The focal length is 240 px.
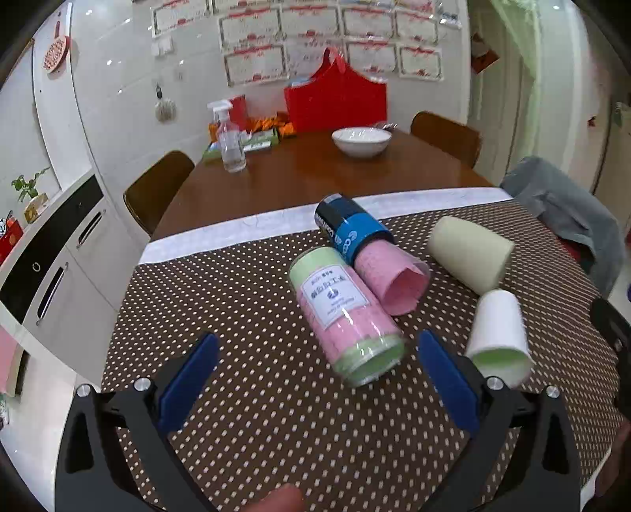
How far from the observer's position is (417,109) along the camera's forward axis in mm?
1024

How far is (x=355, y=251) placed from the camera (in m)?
0.28

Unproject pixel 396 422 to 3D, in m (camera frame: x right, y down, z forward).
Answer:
(0.071, 0.142, 0.177)

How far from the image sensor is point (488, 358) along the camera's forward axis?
0.616 ft

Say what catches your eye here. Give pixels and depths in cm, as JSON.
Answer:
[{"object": "white paper cup", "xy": [497, 335], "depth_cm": 15.9}, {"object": "dotted brown cloth", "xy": [252, 410], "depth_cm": 19.5}, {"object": "pale yellow cup", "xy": [469, 252], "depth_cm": 24.0}, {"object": "green-and-pink cup", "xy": [347, 319], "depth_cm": 19.0}, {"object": "blue-and-pink cup", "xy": [367, 252], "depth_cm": 26.6}]

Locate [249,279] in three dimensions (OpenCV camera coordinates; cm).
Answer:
(-9.1, 2.0, 32.1)

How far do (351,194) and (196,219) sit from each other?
32.1cm

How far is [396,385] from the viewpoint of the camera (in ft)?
0.67

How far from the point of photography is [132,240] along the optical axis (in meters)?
1.18

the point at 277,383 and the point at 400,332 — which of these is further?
the point at 277,383

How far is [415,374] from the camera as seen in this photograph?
8.17 inches

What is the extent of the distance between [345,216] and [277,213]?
172mm

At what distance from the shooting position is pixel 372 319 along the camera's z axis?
7.36 inches

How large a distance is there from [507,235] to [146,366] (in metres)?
0.59

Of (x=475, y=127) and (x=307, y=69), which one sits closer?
(x=307, y=69)

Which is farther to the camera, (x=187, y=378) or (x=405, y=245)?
(x=405, y=245)

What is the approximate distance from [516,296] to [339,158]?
0.54 m

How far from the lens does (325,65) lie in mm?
803
